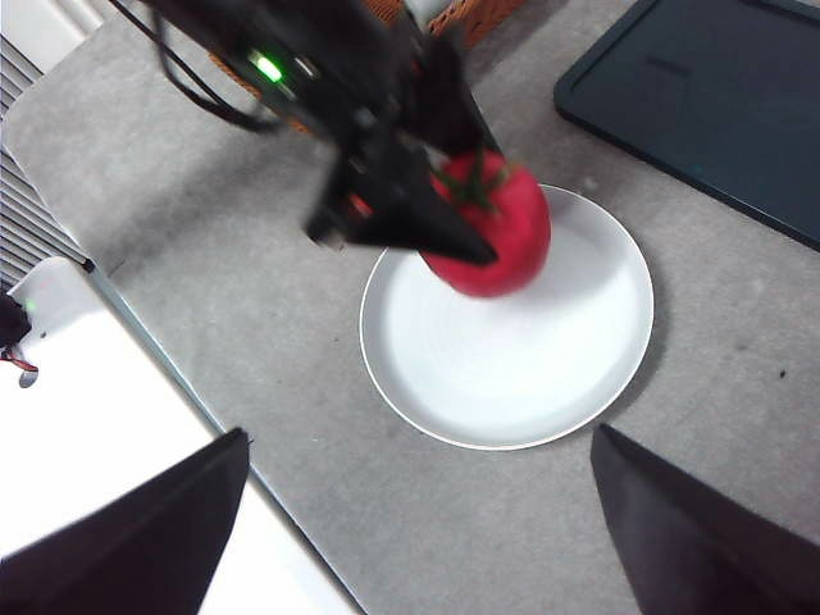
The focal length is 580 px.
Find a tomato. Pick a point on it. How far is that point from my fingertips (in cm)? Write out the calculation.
Where the fingertips would meet: pixel (424, 444), depth ~ 12.3 cm
Tomato: pixel (502, 229), depth ~ 30.2 cm
Forward = object depth - fingertip depth = 30.2 - 12.3 = 17.9 cm
Right of the fingertips ~ 4.2 cm
Down from the fingertips ~ -6.9 cm
Distance = sqrt(forward**2 + right**2 + down**2) = sqrt(17.9**2 + 4.2**2 + (-6.9)**2) = 19.6 cm
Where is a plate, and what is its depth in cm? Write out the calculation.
Pixel: (538, 359)
Edges: (376, 385), (649, 271)
Size in pixels = sqrt((649 - 376)**2 + (385 - 271)**2) = 296 px
Real size ~ 18.2 cm
Distance = focal length * real size / size in pixels = 580 * 18.2 / 296 = 35.7 cm
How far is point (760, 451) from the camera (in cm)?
30.6
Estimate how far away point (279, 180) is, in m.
0.497
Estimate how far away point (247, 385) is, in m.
0.418
